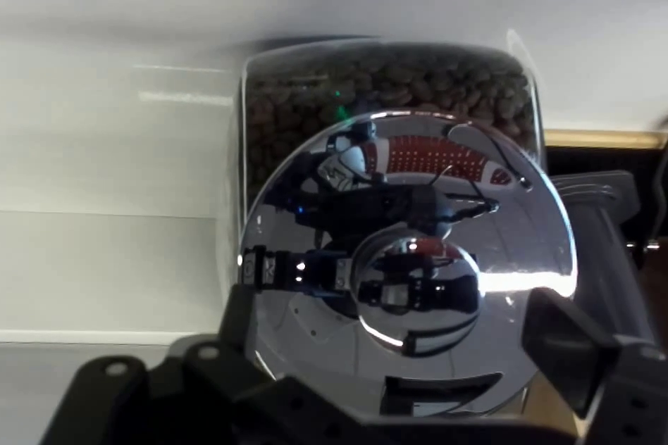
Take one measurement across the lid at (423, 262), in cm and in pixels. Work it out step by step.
Actual span ≈ 12.4 cm
Edges: (239, 262), (575, 262)
Span in the image = 575 - 239 = 336 px
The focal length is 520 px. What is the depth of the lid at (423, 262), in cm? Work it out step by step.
Distance = focal length × actual span / span in the image = 520 × 12.4 / 336 = 19.2 cm
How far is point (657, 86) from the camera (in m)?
0.313
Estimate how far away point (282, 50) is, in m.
0.244
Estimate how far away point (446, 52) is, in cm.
23.1
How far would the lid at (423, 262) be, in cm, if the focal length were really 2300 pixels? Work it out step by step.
Distance = focal length × actual span / span in the image = 2300 × 12.4 / 336 = 84.9 cm
